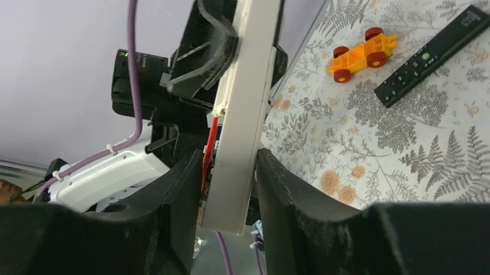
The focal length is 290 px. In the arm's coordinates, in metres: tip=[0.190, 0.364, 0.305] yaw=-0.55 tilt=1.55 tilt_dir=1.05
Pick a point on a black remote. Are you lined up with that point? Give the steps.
Black remote: at (471, 22)
Spot straight below the gripper: (229, 154)
Gap right in the image ≈ 0.091 m
Gap up in the image ≈ 0.220 m
Image right, in the arm's axes = (cos(yaw), sin(yaw)) = (cos(-0.55), sin(-0.55)) = (0.853, -0.523)
Image up, in the arm's axes = (-sin(yaw), cos(yaw)) = (0.523, 0.853)
Move = gap right × image right + gap up × image up = 0.091 × (0.853, -0.523) + 0.220 × (0.523, 0.853) = (0.193, 0.140) m
Goal = tip + move = (0.190, 0.364) + (0.193, 0.140) = (0.383, 0.504) m
Length of the move = √(0.193² + 0.140²) = 0.238 m
Lined up (within 0.02 m)? 0.238 ≥ 0.02, so no
